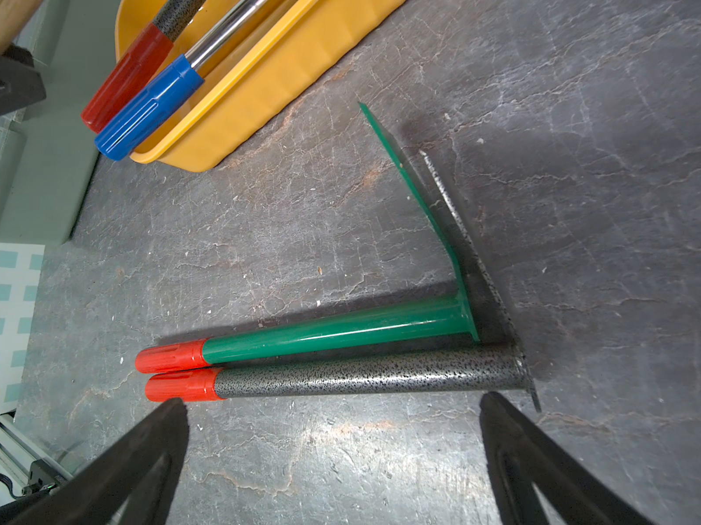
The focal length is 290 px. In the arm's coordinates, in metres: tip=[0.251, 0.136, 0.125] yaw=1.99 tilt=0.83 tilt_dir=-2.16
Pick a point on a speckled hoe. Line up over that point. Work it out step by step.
Speckled hoe: at (362, 375)
Spot straight below the gripper: (408, 379)
Offset right in the image ~ -0.029 m
Offset up in the image ~ 0.000 m
Image right, in the arm's axes = (cos(yaw), sin(yaw)) = (cos(1.99), sin(1.99)) = (-0.407, 0.913)
Image up, in the arm's axes = (-sin(yaw), cos(yaw)) = (-0.913, -0.407)
Move = offset right * image right + offset up * image up = -0.029 * (-0.407, 0.913) + 0.000 * (-0.913, -0.407) = (0.012, -0.026) m
Goal = tip + move = (0.251, 0.136) + (0.012, -0.026) = (0.263, 0.110) m
Distance to move = sqrt(0.012**2 + (-0.026)**2) = 0.029 m
Lined up before moving (within 0.02 m)? 0.029 >= 0.02, so no
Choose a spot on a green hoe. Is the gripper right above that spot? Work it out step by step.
Green hoe: at (326, 334)
Spot straight below the gripper: (408, 379)
Offset right in the image ~ -0.060 m
Offset up in the image ~ 0.021 m
Image right, in the arm's axes = (cos(yaw), sin(yaw)) = (cos(1.99), sin(1.99)) = (-0.407, 0.913)
Image up, in the arm's axes = (-sin(yaw), cos(yaw)) = (-0.913, -0.407)
Move = offset right * image right + offset up * image up = -0.060 * (-0.407, 0.913) + 0.021 * (-0.913, -0.407) = (0.005, -0.063) m
Goal = tip + move = (0.251, 0.136) + (0.005, -0.063) = (0.256, 0.073) m
Distance to move = sqrt(0.005**2 + (-0.063)**2) = 0.063 m
Lined up (within 0.02 m)? 0.063 >= 0.02, so no
